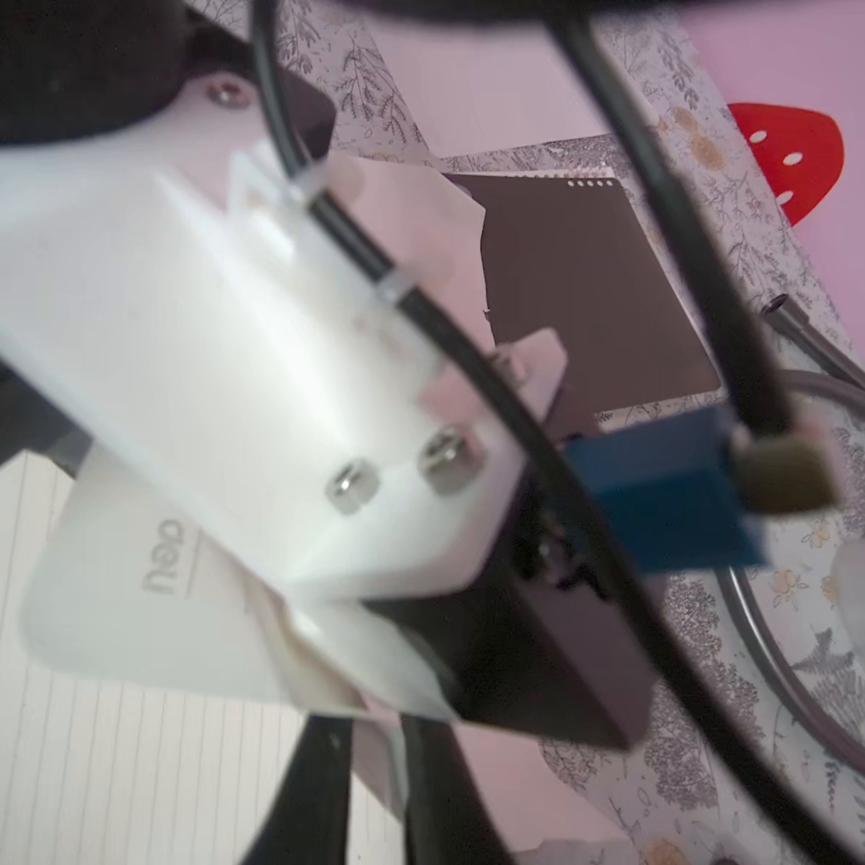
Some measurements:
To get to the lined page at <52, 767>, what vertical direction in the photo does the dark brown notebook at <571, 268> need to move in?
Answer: Down
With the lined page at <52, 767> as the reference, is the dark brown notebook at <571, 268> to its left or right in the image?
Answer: Right
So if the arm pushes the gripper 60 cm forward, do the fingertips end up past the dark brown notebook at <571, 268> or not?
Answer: Yes
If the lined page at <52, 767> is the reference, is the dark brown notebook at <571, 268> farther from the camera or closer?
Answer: Farther
